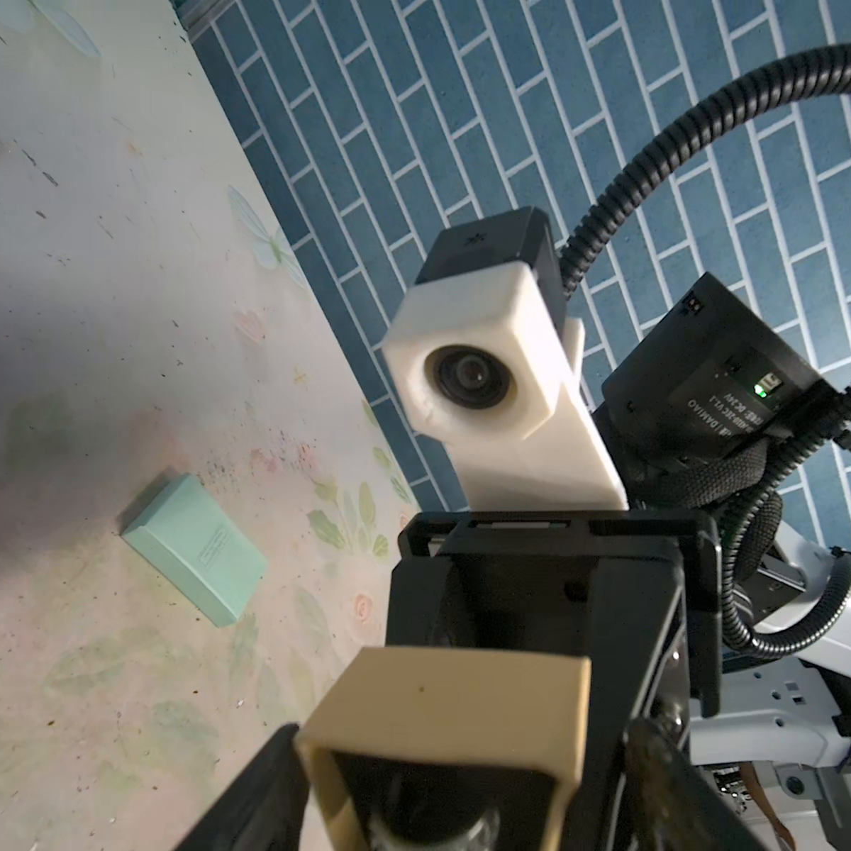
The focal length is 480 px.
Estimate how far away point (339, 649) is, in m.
0.40
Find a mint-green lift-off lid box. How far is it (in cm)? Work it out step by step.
Position in the image: (184, 533)
Edges: (153, 501), (251, 594)
Apparent size = sqrt((251 - 153)^2 + (594 - 501)^2) = 135 px
Physical size: about 8.0 cm
Depth = focal length * physical size / apparent size = 480 * 8.0 / 135 = 28.4 cm
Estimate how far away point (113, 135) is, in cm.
36.6
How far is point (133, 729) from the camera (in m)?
0.24
